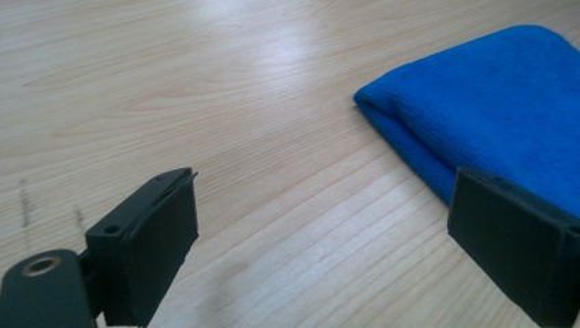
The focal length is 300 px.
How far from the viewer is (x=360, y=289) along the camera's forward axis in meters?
0.127

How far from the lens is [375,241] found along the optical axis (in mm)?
140

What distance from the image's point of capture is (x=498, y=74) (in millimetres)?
191

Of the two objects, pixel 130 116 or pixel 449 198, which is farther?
pixel 130 116

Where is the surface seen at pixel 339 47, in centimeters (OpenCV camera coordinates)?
(3.9, -9.3, 23.5)

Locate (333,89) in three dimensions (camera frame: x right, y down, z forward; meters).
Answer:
(0.029, -0.051, 0.204)

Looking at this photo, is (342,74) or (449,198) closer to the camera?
(449,198)

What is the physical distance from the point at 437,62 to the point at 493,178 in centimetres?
13.2

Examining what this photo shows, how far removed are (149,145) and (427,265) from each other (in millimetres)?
156

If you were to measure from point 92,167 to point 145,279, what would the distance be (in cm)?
11.8

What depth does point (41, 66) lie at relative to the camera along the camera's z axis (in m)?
0.203

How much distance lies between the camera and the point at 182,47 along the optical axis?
0.225 metres

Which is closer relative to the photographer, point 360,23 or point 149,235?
point 149,235

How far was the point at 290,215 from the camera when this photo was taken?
5.75 inches

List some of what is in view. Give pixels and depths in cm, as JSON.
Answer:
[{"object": "cloth", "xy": [491, 108], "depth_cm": 17.5}]

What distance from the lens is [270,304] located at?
122 millimetres

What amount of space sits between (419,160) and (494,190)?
8.5cm

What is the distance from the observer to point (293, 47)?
23.2 cm
